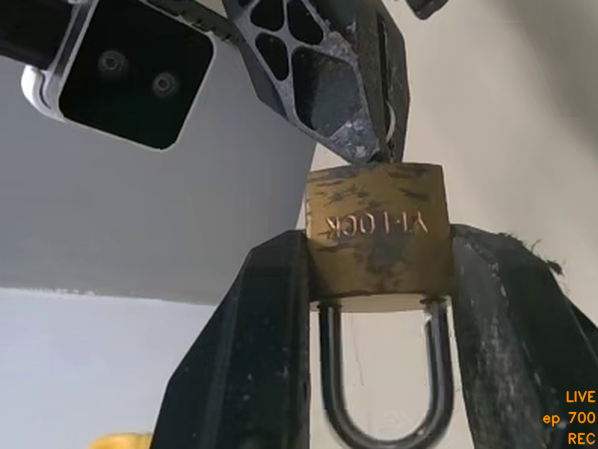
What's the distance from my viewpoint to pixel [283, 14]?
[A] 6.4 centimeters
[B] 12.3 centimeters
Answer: B
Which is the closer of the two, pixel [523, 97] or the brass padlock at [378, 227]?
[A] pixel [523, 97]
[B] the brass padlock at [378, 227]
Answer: B
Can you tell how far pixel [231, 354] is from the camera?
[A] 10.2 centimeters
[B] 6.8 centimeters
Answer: B
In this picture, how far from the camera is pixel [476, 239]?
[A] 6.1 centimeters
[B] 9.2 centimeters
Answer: B
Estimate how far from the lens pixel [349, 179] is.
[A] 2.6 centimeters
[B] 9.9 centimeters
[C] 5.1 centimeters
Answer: B
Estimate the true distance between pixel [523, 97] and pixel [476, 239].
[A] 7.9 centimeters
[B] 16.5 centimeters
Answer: B
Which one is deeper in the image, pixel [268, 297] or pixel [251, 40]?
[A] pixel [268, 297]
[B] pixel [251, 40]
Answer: B
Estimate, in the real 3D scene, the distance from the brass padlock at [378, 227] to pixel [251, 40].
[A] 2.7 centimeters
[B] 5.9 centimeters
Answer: B
